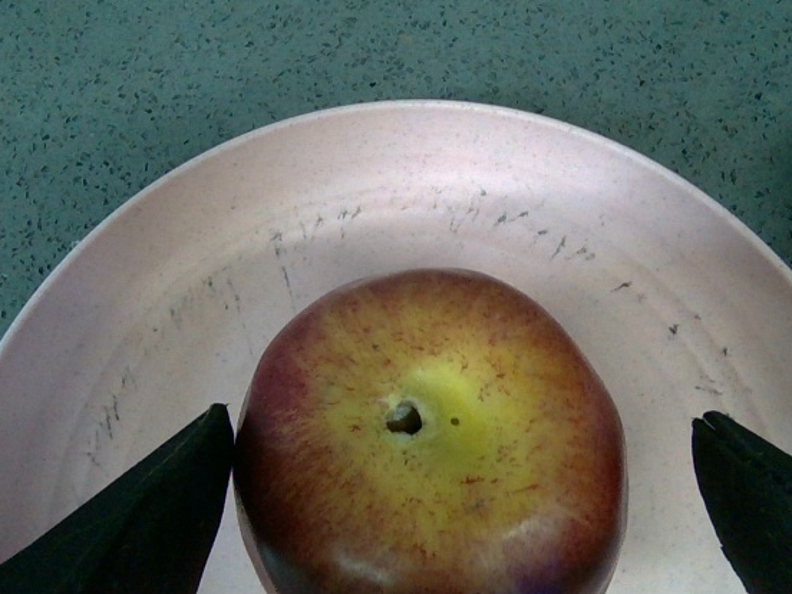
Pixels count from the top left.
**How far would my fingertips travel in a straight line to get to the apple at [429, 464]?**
The gap is 1.7 cm.

